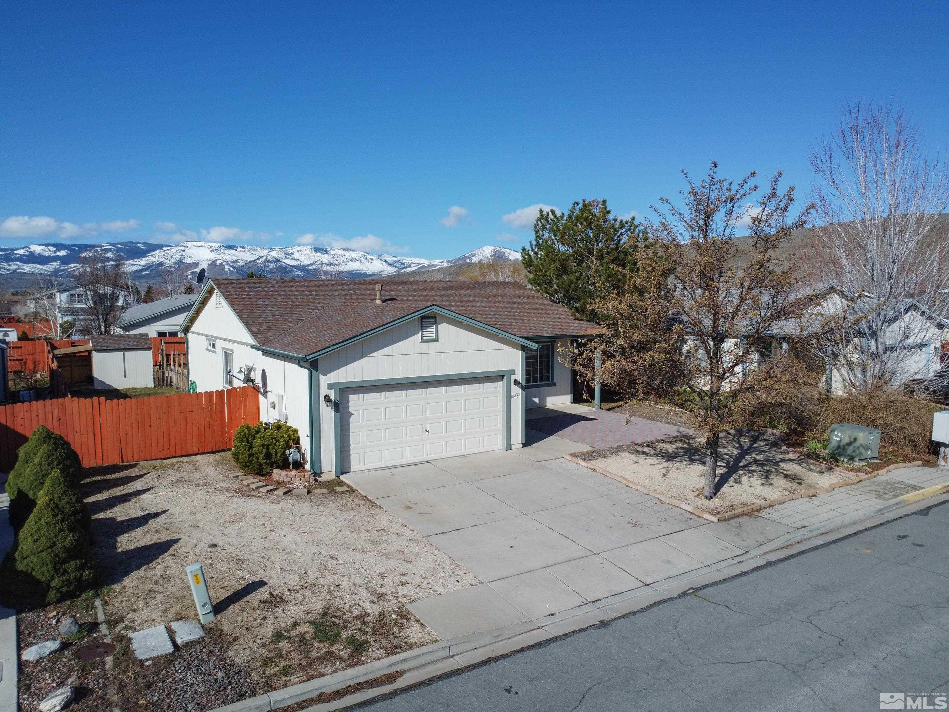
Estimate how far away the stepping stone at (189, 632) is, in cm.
711.7
